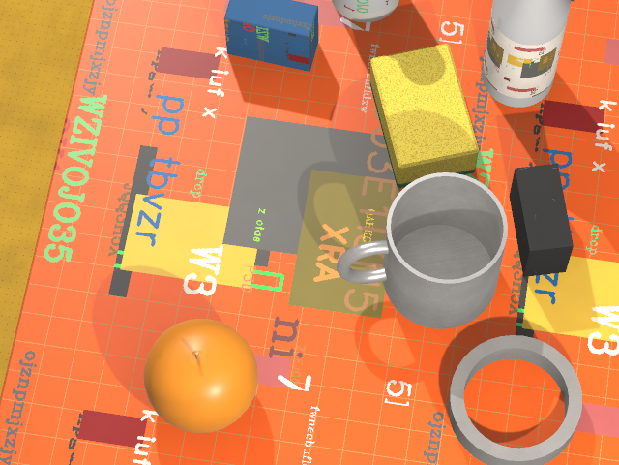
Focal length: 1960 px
Q: please estimate depth for point [553, 451]
(A) 2.1 ft (B) 4.6 ft (C) 1.0 ft (D) 0.5 ft
A: (B)
Q: depth of the sponge at [423, 113]
(A) 2.8 ft (B) 4.9 ft
A: (B)
Q: Under 2.5 ft from the camera, the box at [273, 31]?
(A) Yes (B) No
A: (B)
Q: Please tell me the depth of the block at [541, 220] as seen from the camera.
(A) 4.7 ft (B) 2.8 ft
A: (A)
